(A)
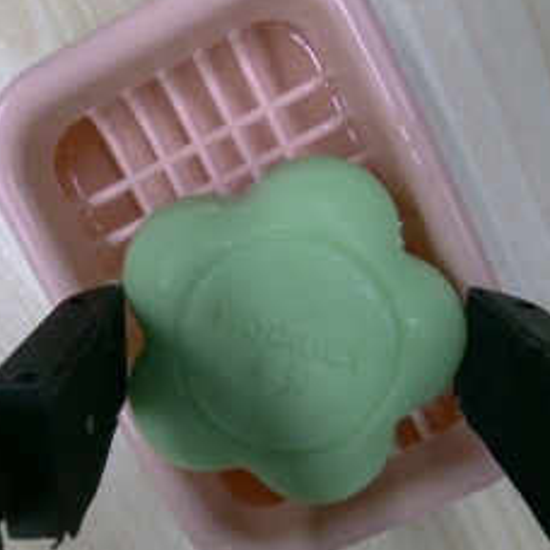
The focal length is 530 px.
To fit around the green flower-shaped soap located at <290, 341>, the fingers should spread 5.2 cm.
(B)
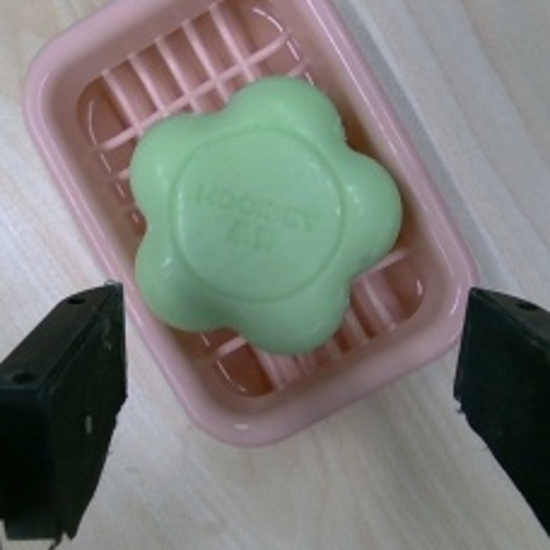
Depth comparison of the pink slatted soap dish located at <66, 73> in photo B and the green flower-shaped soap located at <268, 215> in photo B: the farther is the pink slatted soap dish.
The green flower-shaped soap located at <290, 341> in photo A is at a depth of 8.8 cm.
